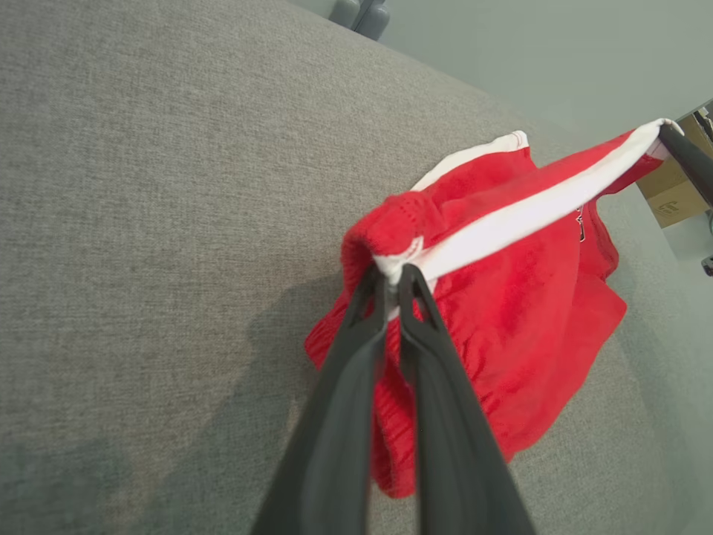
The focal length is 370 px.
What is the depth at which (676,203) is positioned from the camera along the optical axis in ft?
3.351

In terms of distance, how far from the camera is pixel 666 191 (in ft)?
3.158

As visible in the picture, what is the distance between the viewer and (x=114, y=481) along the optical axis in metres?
0.118

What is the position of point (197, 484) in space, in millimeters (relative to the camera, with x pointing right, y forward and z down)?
(-55, 129, 75)

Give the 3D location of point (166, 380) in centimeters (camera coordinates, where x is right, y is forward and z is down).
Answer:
(-6.7, 13.3, 4.0)

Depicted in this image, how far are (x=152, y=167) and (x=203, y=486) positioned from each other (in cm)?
12.5

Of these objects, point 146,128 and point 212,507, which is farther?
point 146,128

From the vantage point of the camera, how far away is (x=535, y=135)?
383 mm

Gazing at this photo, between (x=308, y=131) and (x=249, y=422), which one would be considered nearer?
(x=249, y=422)

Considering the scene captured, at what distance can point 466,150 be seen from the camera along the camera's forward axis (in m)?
0.272

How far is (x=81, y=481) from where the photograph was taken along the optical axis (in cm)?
11.4

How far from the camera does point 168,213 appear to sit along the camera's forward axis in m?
0.152

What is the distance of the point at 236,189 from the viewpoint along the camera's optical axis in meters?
0.170

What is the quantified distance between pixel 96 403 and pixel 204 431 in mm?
36

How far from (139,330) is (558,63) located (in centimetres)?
87.9

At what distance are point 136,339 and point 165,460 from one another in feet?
0.139

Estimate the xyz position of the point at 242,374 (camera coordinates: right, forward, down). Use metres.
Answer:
(-0.044, 0.146, 0.042)

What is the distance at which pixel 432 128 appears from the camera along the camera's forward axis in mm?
273

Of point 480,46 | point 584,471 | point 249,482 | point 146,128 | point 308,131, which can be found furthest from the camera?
point 480,46

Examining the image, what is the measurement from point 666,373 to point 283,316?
419mm

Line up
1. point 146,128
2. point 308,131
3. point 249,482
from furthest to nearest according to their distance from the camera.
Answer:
1. point 308,131
2. point 146,128
3. point 249,482

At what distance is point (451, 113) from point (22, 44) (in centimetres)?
27.2

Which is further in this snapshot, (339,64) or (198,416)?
(339,64)
